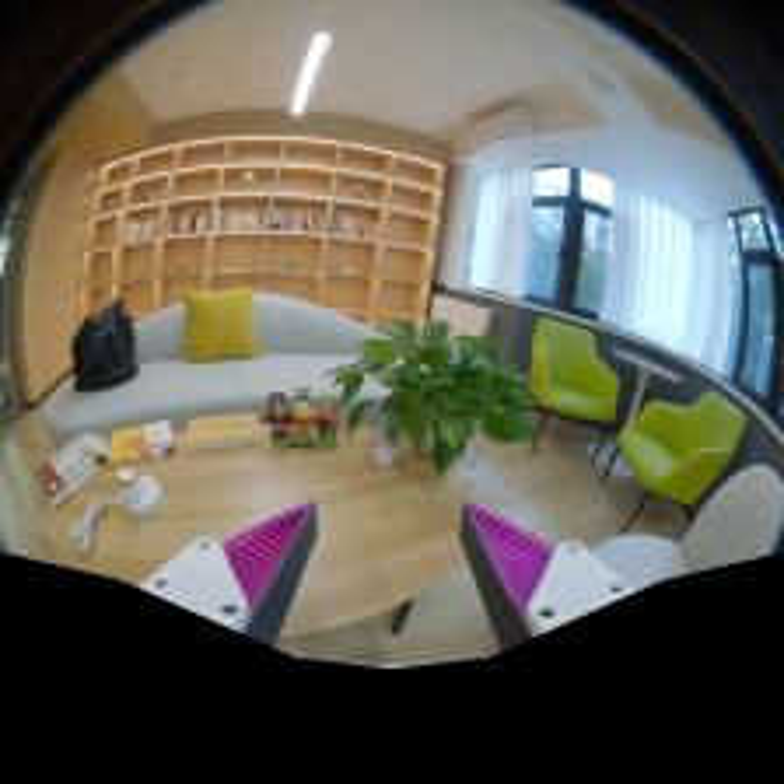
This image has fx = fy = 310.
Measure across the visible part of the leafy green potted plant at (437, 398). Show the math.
True size ~ 30.1 cm
Edge pixels: (392, 440), (496, 346)
Apparent size = sqrt((496 - 392)**2 + (440 - 346)**2) = 140 px
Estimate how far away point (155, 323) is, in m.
1.204
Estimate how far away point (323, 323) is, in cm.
167.3
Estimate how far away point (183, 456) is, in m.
0.589
